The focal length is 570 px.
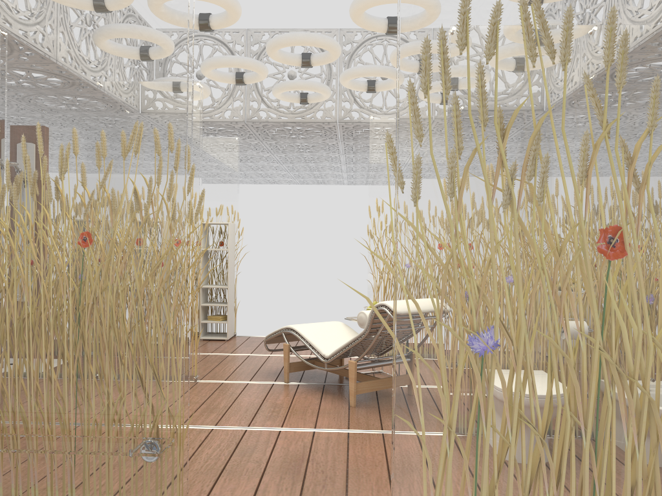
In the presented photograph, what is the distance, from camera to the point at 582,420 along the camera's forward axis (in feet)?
3.77

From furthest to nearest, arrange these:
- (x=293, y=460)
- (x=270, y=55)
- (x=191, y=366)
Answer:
(x=270, y=55)
(x=191, y=366)
(x=293, y=460)

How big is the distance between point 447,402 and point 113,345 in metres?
1.75

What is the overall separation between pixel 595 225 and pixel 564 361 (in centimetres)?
28

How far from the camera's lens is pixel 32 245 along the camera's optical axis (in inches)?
97.3

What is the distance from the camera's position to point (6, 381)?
2.48m

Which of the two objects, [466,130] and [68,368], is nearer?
[466,130]

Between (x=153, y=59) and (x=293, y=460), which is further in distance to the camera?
(x=293, y=460)

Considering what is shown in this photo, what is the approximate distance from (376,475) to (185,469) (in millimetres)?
1019

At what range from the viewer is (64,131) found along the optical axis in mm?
2465

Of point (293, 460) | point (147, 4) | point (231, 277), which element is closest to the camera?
point (147, 4)

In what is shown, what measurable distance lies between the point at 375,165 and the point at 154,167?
12.9 feet

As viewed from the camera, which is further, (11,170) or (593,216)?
(11,170)

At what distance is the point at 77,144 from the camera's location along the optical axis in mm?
2463

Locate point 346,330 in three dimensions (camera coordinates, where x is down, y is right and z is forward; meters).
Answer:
(0.74, 0.14, 5.10)

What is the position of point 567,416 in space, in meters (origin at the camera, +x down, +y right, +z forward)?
(0.34, 0.48, 1.15)

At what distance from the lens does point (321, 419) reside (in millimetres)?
3951

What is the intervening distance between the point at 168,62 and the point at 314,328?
3013 mm

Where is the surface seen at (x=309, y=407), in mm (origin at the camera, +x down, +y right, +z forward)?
(1181, -156, 4250)

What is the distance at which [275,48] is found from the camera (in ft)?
17.2

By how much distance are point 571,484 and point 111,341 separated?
6.35 feet

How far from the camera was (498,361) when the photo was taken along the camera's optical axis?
1.16 meters

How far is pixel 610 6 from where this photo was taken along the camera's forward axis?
1145 millimetres
